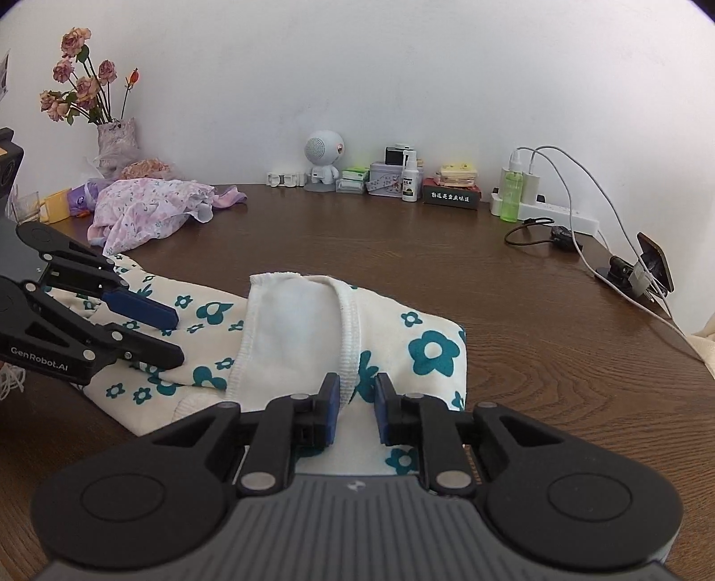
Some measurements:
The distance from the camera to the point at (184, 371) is 7.2 in.
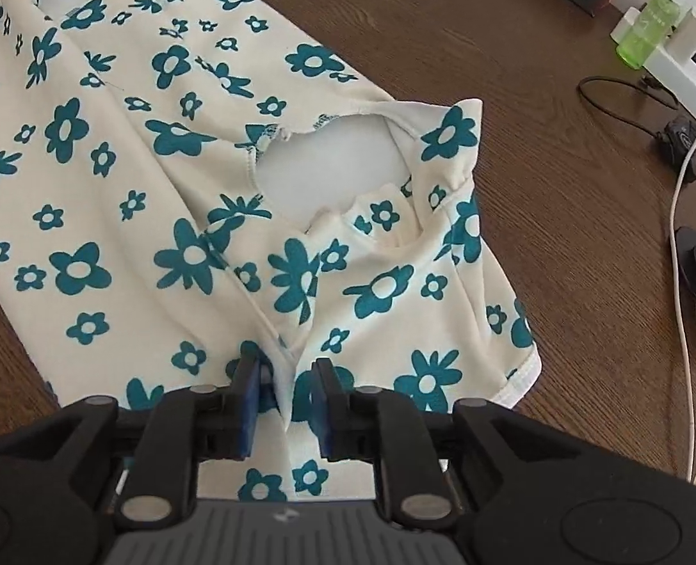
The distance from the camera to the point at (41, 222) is 7.0 in.
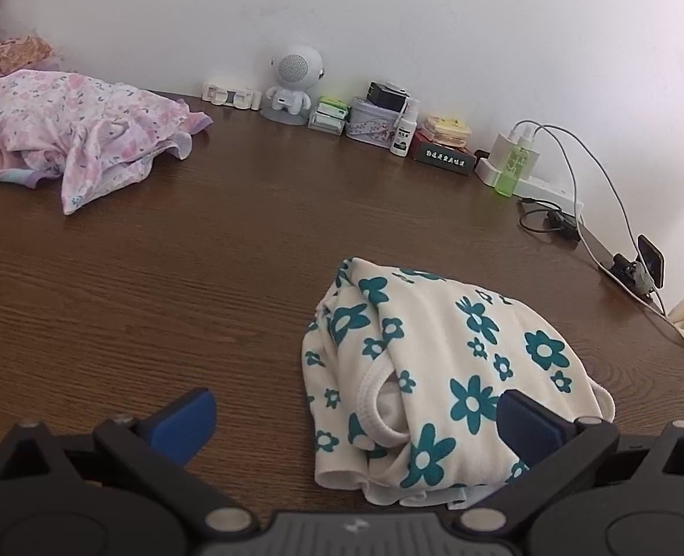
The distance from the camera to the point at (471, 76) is 27.5 in.
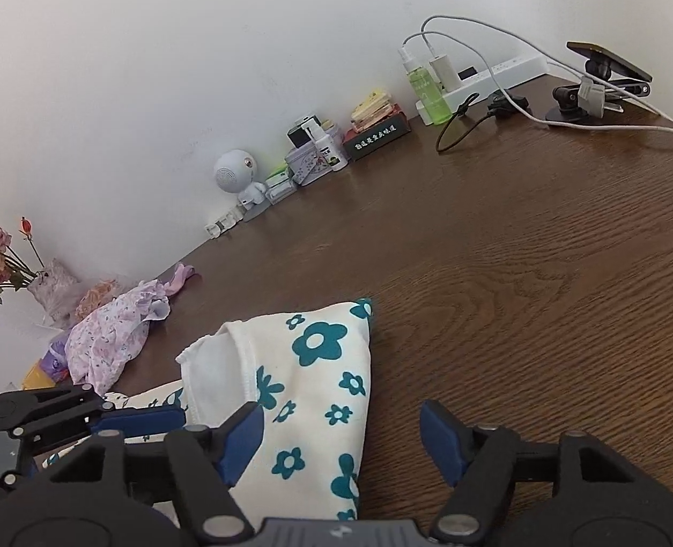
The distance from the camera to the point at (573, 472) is 2.4 in.
